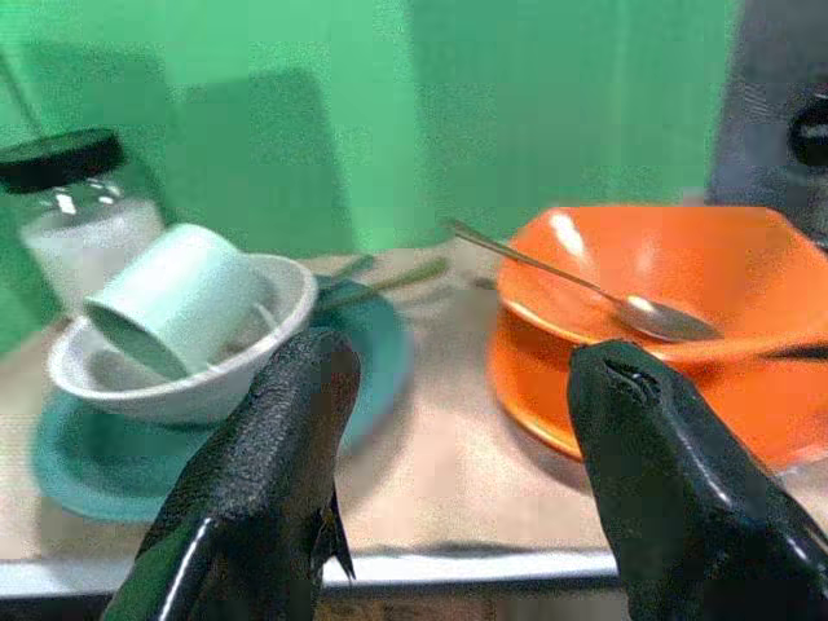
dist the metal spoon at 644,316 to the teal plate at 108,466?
32.8 cm.
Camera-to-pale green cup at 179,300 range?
31.0 cm.
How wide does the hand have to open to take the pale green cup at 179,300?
9.0 cm.
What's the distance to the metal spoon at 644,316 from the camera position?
32.8 cm.
